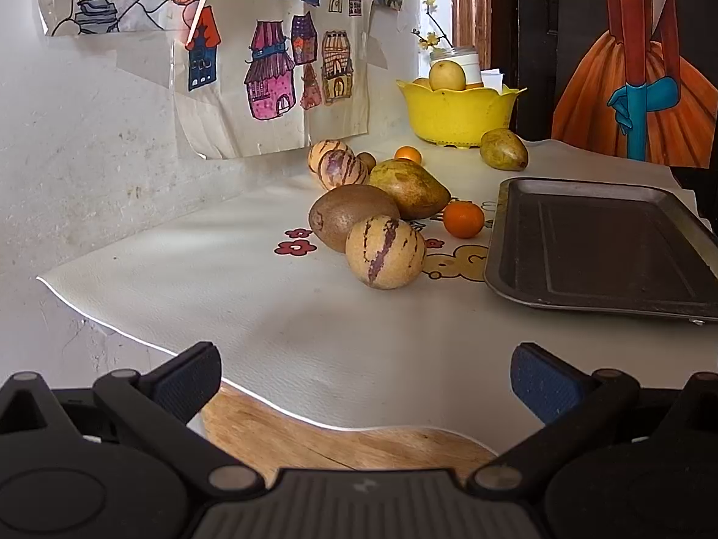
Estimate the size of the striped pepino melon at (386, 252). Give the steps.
Real size: about 4.6 cm
Edges: (346, 244), (422, 260)
Size in pixels = sqrt((422 - 346)^2 + (260 - 244)^2) = 78 px
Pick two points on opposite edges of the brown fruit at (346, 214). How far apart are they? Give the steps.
Real size: about 5.6 cm
Edges: (316, 234), (384, 191)
Size in pixels = sqrt((384 - 316)^2 + (234 - 191)^2) = 80 px
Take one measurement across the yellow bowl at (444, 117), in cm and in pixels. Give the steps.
Real size: about 16.1 cm
Edges: (408, 112), (509, 118)
Size in pixels = sqrt((509 - 408)^2 + (118 - 112)^2) = 101 px
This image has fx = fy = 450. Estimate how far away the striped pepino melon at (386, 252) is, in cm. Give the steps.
Depth = focal length * real size / size in pixels = 450 * 4.6 / 78 = 26.5 cm
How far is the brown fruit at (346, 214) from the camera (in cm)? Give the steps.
Depth = focal length * real size / size in pixels = 450 * 5.6 / 80 = 31.5 cm
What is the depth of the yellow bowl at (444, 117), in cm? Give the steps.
Depth = focal length * real size / size in pixels = 450 * 16.1 / 101 = 71.7 cm
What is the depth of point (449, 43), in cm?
77.8
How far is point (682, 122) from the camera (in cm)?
100.2
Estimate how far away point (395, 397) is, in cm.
18.6
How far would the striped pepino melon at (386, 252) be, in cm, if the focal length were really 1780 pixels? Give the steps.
Depth = focal length * real size / size in pixels = 1780 * 4.6 / 78 = 105.0 cm
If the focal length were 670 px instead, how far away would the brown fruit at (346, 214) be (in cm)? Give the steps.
Depth = focal length * real size / size in pixels = 670 * 5.6 / 80 = 46.9 cm
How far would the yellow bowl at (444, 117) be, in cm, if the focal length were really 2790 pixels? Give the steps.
Depth = focal length * real size / size in pixels = 2790 * 16.1 / 101 = 444.7 cm
